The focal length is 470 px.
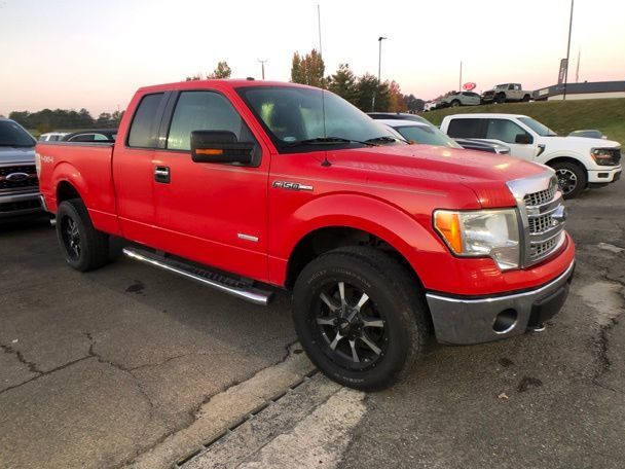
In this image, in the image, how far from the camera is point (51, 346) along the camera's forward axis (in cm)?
357

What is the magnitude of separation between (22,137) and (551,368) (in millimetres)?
8738

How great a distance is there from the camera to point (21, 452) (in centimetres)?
241

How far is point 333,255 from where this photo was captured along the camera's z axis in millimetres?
2834

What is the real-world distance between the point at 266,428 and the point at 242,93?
233cm

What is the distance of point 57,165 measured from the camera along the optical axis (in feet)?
17.2

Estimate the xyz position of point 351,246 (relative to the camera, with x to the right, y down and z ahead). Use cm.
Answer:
(24, 7, 290)

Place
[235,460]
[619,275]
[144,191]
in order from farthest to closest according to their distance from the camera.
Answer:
[619,275]
[144,191]
[235,460]

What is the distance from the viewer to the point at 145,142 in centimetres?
416

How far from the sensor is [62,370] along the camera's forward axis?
321 cm

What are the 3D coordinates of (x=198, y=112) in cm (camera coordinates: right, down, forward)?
(-92, -98, 379)

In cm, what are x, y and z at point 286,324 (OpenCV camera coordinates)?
(-22, 74, 390)

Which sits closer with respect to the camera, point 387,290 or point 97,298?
point 387,290

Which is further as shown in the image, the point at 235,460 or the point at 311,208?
the point at 311,208

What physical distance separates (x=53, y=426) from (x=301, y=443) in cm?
139

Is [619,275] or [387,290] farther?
[619,275]

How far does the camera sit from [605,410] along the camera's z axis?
266cm

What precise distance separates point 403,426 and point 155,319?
234 centimetres

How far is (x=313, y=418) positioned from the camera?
2685 mm

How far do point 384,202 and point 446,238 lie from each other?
398 millimetres

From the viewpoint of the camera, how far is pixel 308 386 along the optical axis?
301cm

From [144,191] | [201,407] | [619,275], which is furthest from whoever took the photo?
[619,275]

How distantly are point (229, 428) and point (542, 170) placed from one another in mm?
2482
